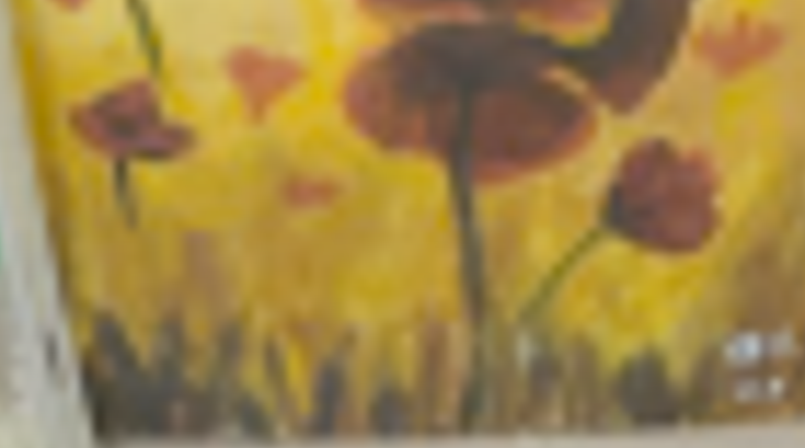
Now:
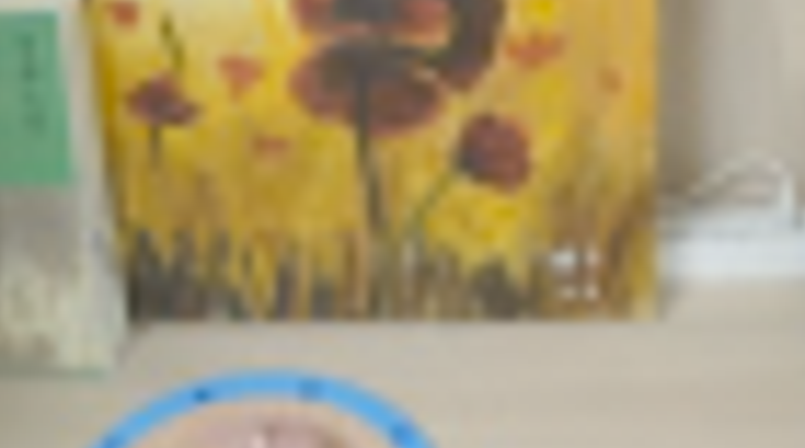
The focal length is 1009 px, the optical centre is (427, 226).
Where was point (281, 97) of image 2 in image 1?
[330, 115]
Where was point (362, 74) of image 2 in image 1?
[464, 79]
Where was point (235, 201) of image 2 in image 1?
[252, 274]
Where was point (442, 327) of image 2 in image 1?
[565, 443]
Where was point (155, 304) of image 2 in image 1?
[131, 418]
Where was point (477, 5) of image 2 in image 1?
out of view
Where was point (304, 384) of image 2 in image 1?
out of view
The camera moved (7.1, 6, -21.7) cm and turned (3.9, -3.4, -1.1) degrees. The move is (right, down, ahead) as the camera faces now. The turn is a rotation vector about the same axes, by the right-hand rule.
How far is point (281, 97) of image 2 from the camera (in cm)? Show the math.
Same point in image 1: (330, 115)
Lens distortion: small
With the camera's turn undone = (330, 115) rotated by (-3.9, 3.4, 1.1) degrees = (392, 183)
Parallax in x = 392 − 281 = 111 px
Pixels from centre = 392 − 427 = -35 px
Depth = (focal length × move right − pixels from centre × move ahead) / parallax = (1009 × 7.1 − (-35) × (-21.7)) / 111 = (7163.9 − 759.5) / 111 = 6404.4 / 111 = 57.7 cm
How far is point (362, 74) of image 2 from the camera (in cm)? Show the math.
Same point in image 1: (464, 79)
Lens distortion: small
With the camera's turn undone = (464, 79) rotated by (-3.9, 3.4, 1.1) degrees = (526, 149)
Parallax in x = 526 − 362 = 164 px
Pixels from centre = 526 − 427 = 99 px
Depth = (focal length × move right − pixels from centre × move ahead) / parallax = (1009 × 7.1 − 99 × (-21.7)) / 164 = (7163.9 − (-2148.3)) / 164 = 9312.2 / 164 = 56.8 cm
